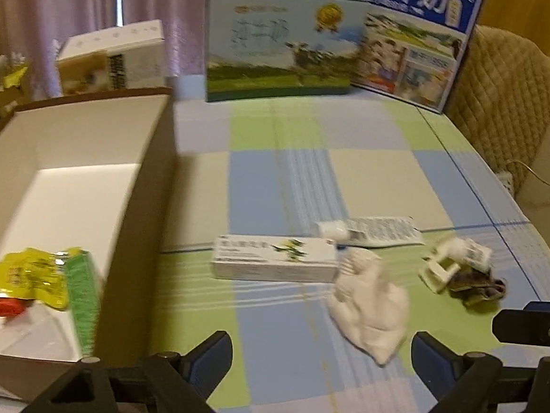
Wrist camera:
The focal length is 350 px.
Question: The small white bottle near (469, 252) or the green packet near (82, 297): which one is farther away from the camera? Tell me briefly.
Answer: Probably the small white bottle.

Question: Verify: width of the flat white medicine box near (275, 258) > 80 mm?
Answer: no

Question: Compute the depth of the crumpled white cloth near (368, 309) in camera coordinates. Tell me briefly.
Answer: Depth: 294 mm.

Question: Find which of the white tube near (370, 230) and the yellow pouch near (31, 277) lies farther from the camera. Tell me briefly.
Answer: The white tube is deeper.

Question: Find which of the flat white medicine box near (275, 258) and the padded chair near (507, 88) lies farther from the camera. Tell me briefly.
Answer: That's the padded chair.

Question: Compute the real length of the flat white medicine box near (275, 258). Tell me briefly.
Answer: 123 mm, roughly.

